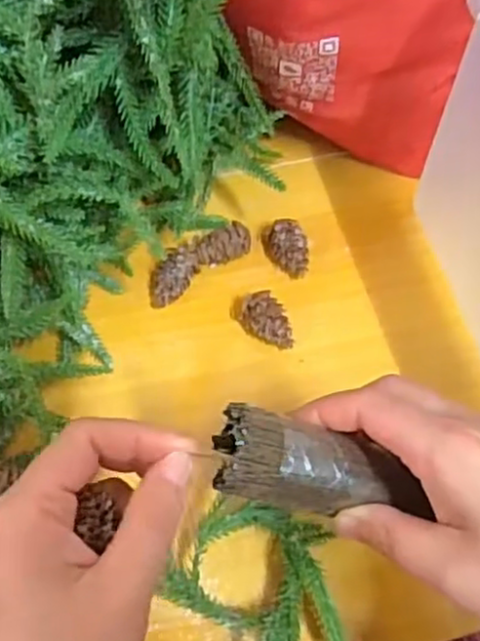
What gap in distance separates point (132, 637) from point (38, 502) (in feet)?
0.175

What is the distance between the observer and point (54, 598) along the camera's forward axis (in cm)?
21.5

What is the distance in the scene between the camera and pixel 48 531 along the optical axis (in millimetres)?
227

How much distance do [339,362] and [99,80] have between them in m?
0.202

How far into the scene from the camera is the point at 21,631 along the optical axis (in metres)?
0.211

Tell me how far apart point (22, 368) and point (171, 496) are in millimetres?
120

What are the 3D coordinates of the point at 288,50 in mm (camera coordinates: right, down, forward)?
(25, -141, 377)

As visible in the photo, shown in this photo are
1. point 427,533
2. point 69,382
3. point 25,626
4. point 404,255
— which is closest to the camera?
point 25,626

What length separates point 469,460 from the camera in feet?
0.793

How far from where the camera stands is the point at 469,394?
42.3cm

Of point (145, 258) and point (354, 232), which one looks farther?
point (354, 232)

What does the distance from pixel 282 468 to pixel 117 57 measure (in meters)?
0.212

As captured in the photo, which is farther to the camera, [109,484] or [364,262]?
[364,262]

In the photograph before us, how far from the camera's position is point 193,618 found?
348 millimetres

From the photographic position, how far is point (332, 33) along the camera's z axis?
0.365m

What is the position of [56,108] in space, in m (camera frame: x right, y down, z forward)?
(-0.083, -0.095, 0.318)

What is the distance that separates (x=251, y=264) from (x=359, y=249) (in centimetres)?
8.9

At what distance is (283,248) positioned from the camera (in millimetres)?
428

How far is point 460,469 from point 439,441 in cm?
1.2

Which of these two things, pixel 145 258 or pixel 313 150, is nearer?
pixel 145 258

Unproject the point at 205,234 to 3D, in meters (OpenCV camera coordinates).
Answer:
(-0.021, -0.051, 0.423)

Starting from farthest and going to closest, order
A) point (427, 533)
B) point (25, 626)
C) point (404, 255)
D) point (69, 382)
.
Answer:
point (404, 255), point (69, 382), point (427, 533), point (25, 626)

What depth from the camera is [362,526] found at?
273 millimetres
